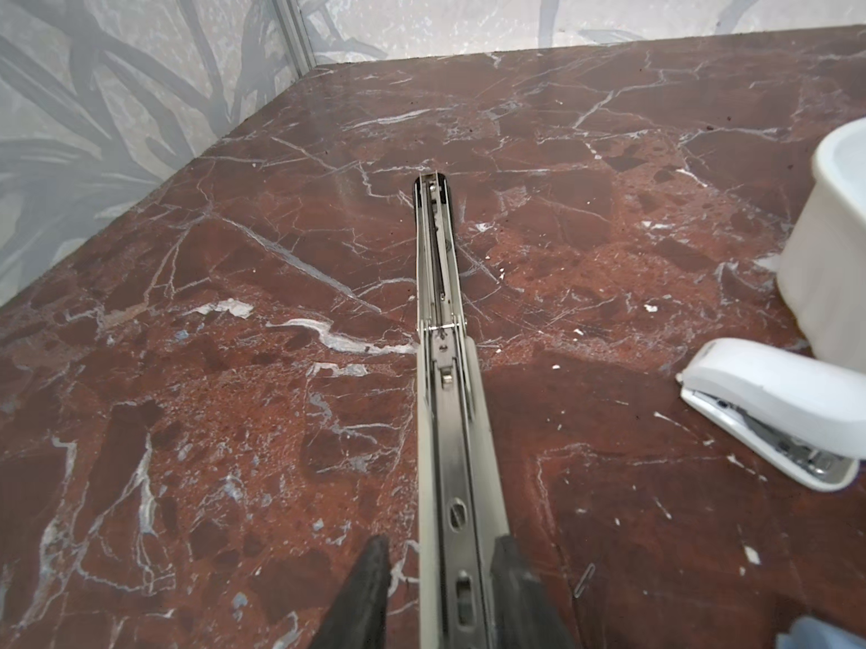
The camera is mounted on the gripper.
Please estimate how far the small white stapler at (783, 399) lies ahead of the gripper tips along its pointing axis.
(1) 3.1 inches
(2) 0.7 inches
(3) 1.9 inches
(4) 1.1 inches

(3) 1.9 inches

In this wrist-cam shot, is the small white stapler at (783, 399) on the left or the right side of the fingers?
(1) left
(2) right

(2) right

In the wrist-mounted camera's picture, how far above or below the tool's aim does the small white stapler at (783, 399) appear?

Up 0.3 inches

